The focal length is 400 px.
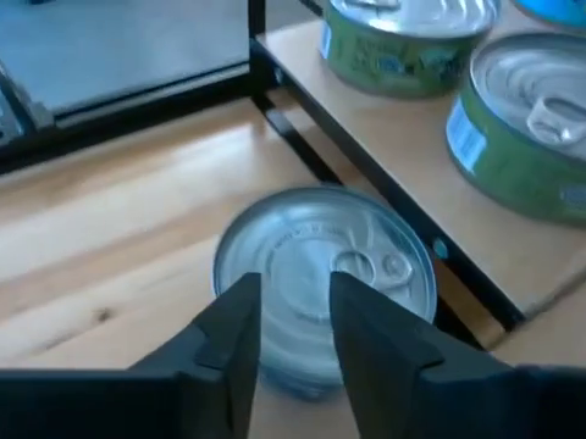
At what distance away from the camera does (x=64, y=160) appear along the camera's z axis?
228 millimetres

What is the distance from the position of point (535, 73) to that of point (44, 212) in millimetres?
241

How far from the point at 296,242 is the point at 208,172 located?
0.095m

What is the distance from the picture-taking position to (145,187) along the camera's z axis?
21.9 centimetres

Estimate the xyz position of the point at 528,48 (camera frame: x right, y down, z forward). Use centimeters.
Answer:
(10.1, -7.4, 17.8)

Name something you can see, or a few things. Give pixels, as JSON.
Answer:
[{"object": "can", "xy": [324, 273]}]

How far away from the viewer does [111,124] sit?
0.791 ft

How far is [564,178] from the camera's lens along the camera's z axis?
15.5 centimetres

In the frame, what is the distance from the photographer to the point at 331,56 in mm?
211

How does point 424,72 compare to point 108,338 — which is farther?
point 424,72

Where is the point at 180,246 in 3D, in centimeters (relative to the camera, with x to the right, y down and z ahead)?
(-5.7, 1.4, 19.7)

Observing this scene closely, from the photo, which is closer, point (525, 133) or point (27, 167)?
point (525, 133)

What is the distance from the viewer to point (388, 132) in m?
0.186

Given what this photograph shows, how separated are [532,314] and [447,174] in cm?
6.2

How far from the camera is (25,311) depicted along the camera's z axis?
0.172 meters

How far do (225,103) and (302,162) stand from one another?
75 millimetres

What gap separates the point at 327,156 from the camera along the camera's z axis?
238 mm

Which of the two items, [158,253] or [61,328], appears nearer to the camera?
[61,328]
